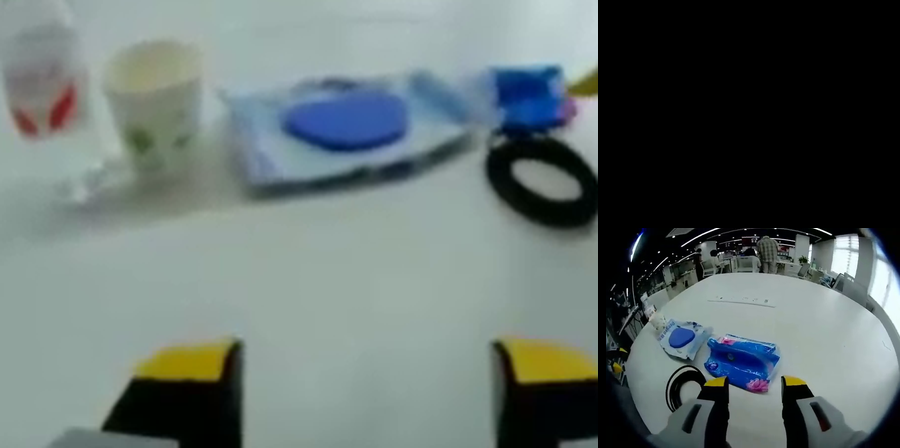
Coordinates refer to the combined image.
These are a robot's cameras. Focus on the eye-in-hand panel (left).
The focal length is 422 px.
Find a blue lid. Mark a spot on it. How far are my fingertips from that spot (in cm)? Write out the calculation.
Where the fingertips would meet: at (354, 333), depth: about 12.4 cm
Blue lid: at (347, 126), depth: about 32.0 cm
Forward = object depth - fingertip depth = 32.0 - 12.4 = 19.6 cm
Right of the fingertips: about -0.9 cm
Down from the fingertips: about -8.5 cm
Straight-line distance = sqrt(forward^2 + right^2 + down^2) = sqrt(19.6^2 + (-0.9)^2 + (-8.5)^2) = 21.4 cm
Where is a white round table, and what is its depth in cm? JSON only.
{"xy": [308, 300], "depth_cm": 21.7}
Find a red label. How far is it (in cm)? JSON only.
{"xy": [58, 111], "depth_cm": 18.7}
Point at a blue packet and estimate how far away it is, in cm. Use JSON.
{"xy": [525, 96], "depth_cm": 40.5}
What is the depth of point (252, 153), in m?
0.274
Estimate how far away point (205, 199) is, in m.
0.257
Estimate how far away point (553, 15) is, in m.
0.803
